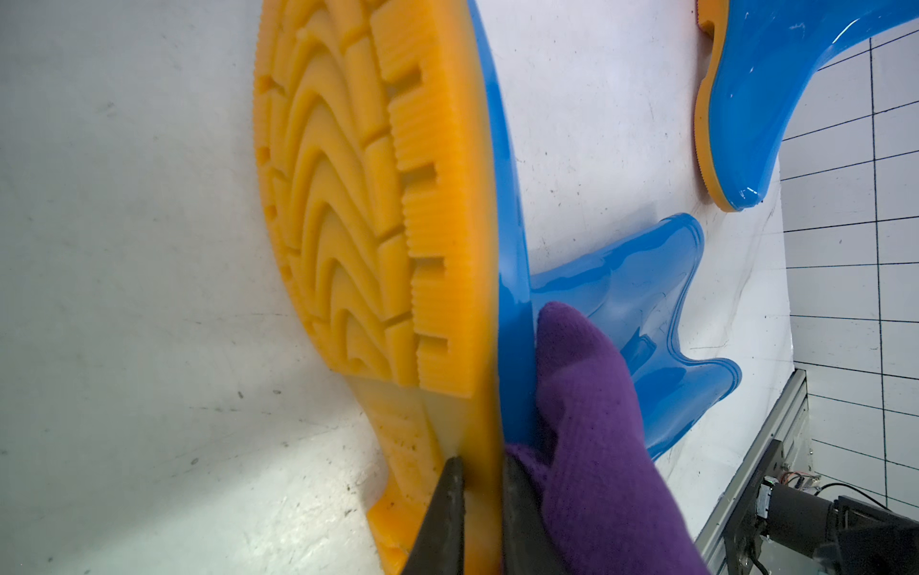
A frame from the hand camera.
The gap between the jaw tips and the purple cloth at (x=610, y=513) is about 0.04 m.
